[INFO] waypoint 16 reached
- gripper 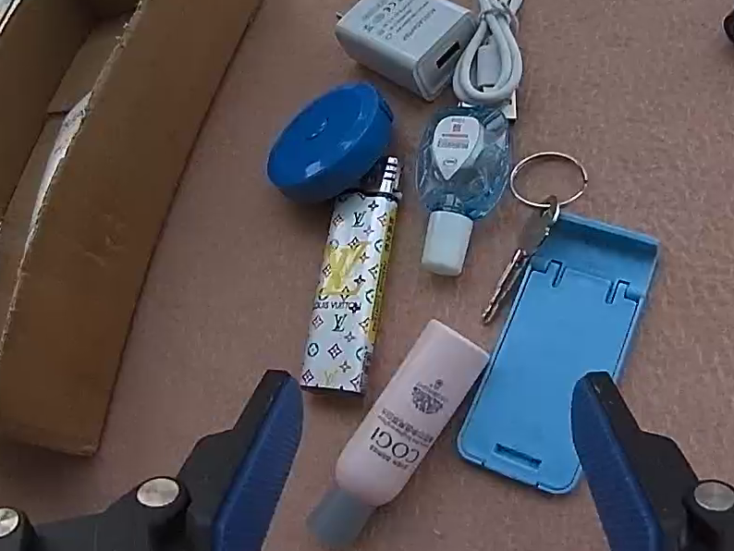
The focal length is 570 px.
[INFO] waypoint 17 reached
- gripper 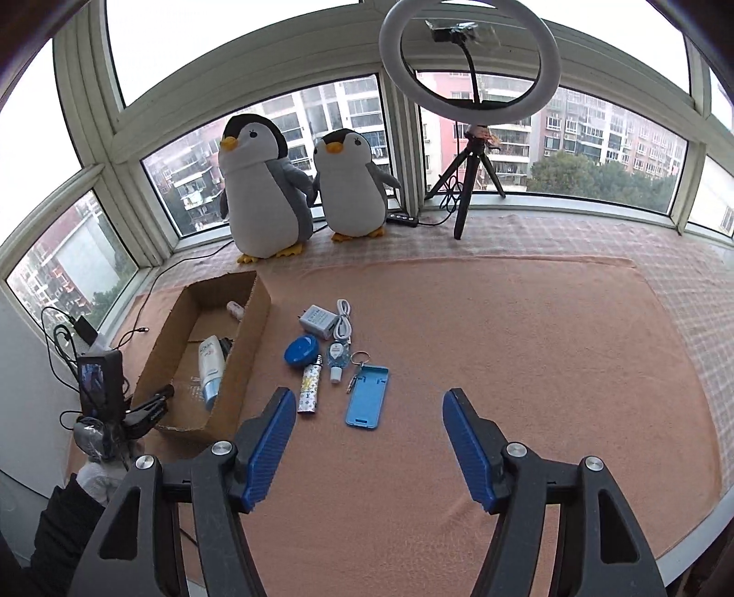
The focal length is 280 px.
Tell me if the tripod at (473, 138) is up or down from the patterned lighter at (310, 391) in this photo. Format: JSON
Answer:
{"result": "up"}
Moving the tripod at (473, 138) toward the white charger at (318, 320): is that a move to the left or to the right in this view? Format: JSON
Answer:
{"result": "left"}
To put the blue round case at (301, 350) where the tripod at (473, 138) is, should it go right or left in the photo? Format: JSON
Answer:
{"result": "right"}
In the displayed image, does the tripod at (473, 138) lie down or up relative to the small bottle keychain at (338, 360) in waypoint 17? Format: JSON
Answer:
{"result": "up"}
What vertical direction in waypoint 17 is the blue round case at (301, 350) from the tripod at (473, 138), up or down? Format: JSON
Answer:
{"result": "down"}
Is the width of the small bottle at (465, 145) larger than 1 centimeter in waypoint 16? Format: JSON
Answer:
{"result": true}
